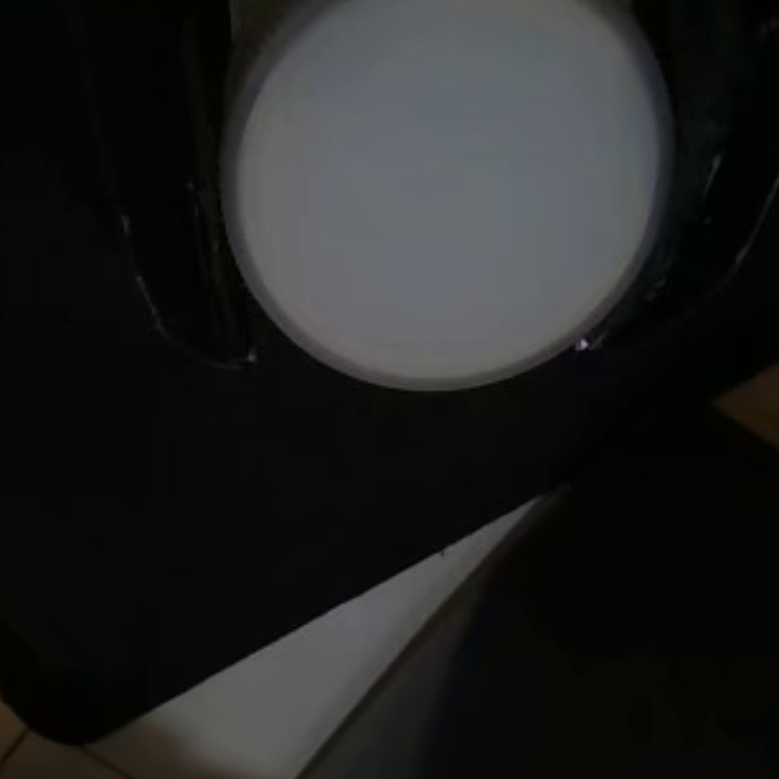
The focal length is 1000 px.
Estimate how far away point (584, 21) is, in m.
0.070
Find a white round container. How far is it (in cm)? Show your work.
Pixel: (447, 166)
Edge pixels: (224, 120), (671, 120)
Size in the image = 671 − 224 = 447 px
Real size ≈ 3.6 cm
Distance = focal length × real size ÷ size in the image = 1000 × 3.6 ÷ 447 = 8.1 cm
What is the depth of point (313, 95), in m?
0.077
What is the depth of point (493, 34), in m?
0.070
